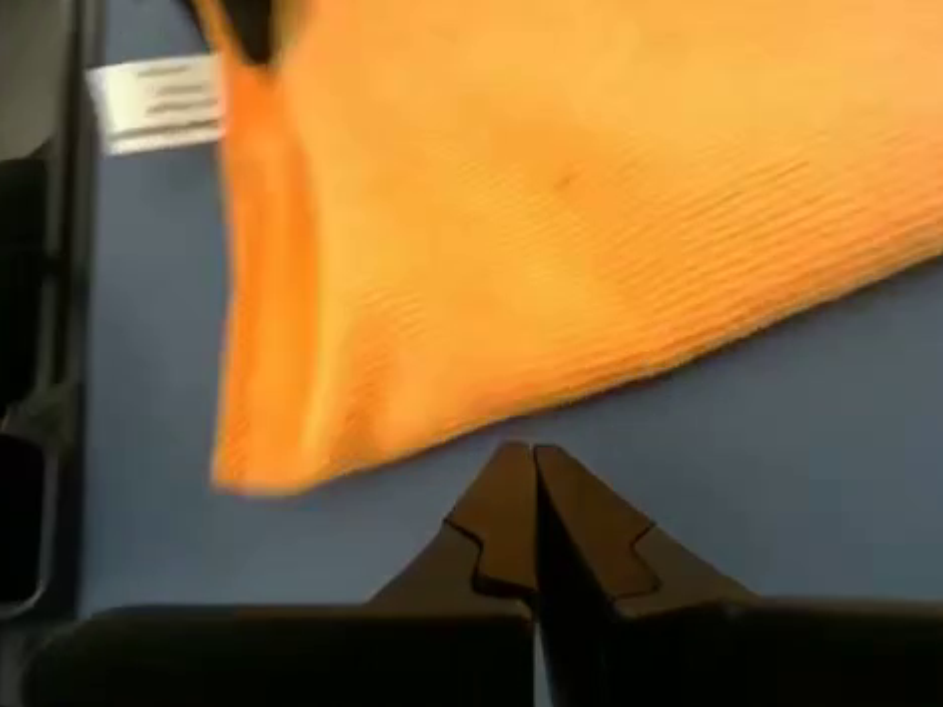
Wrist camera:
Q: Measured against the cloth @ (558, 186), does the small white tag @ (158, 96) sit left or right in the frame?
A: left
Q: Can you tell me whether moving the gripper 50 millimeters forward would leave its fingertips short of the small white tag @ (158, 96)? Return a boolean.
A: True
